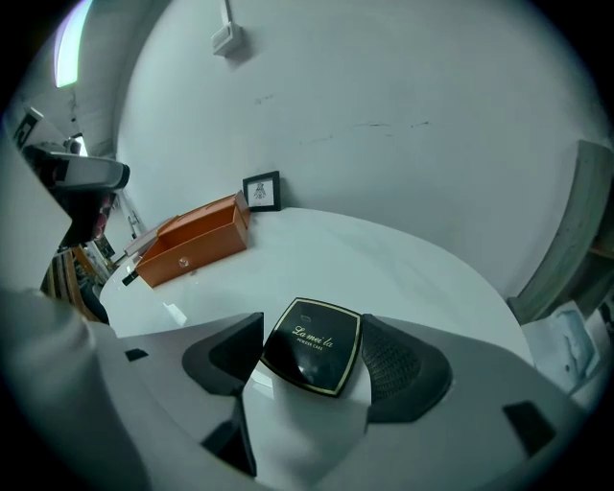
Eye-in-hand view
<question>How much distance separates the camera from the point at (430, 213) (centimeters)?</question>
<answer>About 29.5 centimeters.</answer>
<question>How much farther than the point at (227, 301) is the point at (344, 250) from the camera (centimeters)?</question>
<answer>4.2 centimeters farther.</answer>
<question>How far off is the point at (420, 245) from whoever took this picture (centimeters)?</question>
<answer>That's 18.2 centimeters.</answer>
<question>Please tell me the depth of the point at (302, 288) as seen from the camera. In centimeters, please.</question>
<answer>16.7 centimeters.</answer>
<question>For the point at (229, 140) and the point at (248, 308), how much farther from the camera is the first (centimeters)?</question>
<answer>By about 23.2 centimeters.</answer>
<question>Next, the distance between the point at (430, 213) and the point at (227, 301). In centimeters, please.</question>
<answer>Close to 45.6 centimeters.</answer>
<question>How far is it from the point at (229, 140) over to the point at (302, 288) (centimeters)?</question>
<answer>Roughly 51.9 centimeters.</answer>
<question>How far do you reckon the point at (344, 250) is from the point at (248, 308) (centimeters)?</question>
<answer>About 14.9 centimeters apart.</answer>
